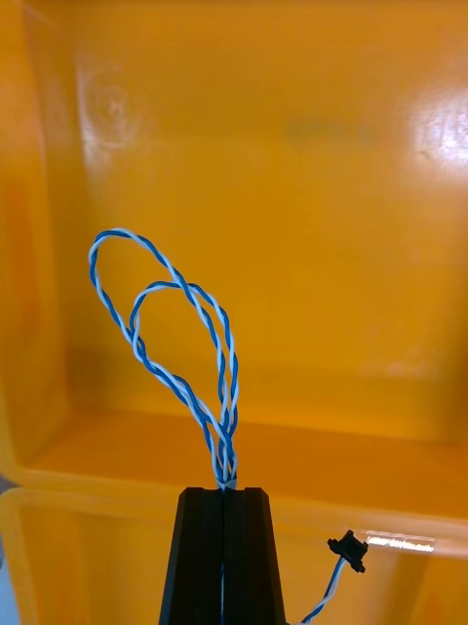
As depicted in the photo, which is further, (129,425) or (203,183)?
(129,425)

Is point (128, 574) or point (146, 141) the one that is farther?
point (128, 574)

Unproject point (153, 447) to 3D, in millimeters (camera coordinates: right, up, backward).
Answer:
(-50, -94, -267)

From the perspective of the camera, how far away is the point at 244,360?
276mm

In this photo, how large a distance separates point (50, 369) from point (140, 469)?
94 mm

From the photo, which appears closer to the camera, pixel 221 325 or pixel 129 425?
pixel 221 325

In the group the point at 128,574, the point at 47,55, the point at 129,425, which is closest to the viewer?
the point at 47,55

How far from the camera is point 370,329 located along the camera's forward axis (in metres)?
0.259

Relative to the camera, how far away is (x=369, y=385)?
0.894 ft

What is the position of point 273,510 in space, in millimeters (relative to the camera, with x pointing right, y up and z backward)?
(29, -121, -235)

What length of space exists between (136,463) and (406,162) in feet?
0.823

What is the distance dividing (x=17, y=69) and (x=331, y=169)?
0.187m

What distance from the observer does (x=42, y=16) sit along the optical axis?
0.215 metres

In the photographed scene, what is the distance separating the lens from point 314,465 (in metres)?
0.259

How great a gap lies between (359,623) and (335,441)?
207 mm

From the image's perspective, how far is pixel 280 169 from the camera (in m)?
0.232

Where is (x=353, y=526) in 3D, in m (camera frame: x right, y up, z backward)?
(0.078, -0.130, -0.232)

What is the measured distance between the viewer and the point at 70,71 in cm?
22.6

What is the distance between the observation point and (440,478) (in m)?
0.253

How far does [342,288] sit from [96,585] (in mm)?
364

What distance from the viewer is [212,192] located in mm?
241

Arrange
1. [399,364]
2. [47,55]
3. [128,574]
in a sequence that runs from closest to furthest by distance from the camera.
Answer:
[47,55], [399,364], [128,574]

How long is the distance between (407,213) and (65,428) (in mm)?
274
